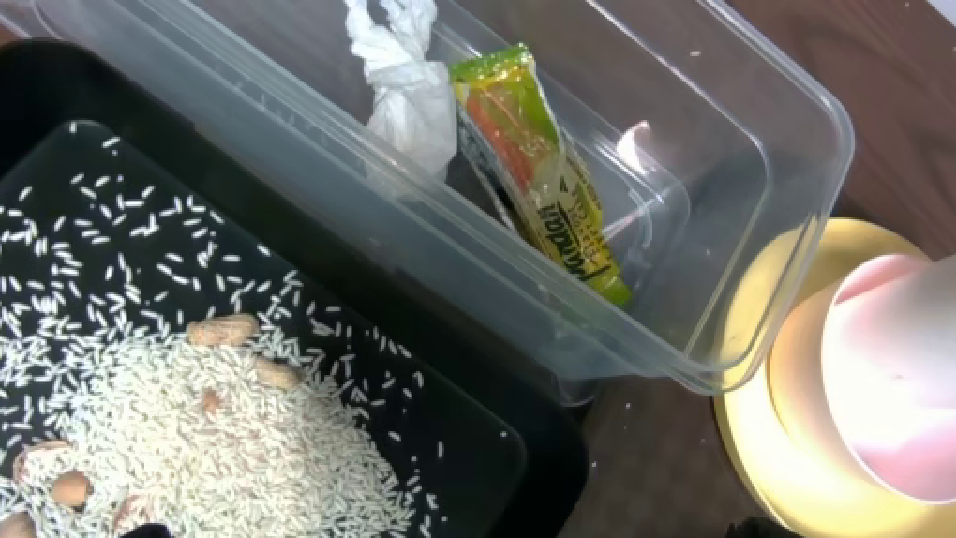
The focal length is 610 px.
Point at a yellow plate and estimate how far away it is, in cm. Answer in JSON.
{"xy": [891, 533], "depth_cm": 31.4}
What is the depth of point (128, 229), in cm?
24.6
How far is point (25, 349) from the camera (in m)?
0.23
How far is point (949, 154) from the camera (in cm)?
39.0
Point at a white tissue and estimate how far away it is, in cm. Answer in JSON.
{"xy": [413, 120], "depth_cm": 25.4}
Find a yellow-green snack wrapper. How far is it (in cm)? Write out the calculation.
Location: (522, 156)
Edges: (508, 200), (582, 163)
Apparent size = sqrt((582 - 508)^2 + (200 - 163)^2) = 83 px
True size ≈ 4.0 cm
Depth = focal length * true size / apparent size = 610 * 4.0 / 83 = 29.4 cm
